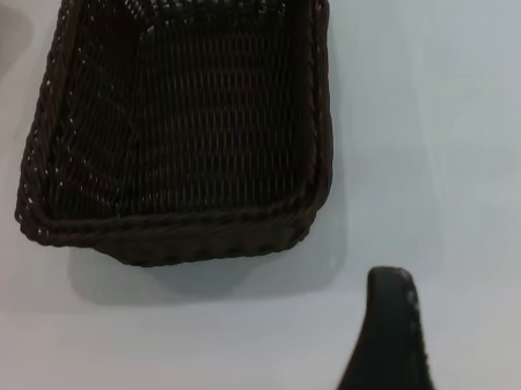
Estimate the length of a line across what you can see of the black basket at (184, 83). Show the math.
Actual span ≈ 19.7 cm
Opposite edges: (39, 92), (327, 86)
Span in the image = √((327 - 39)² + (92 - 86)²) = 288 px
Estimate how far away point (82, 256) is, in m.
0.506
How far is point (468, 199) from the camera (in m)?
0.515
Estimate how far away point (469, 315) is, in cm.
46.8
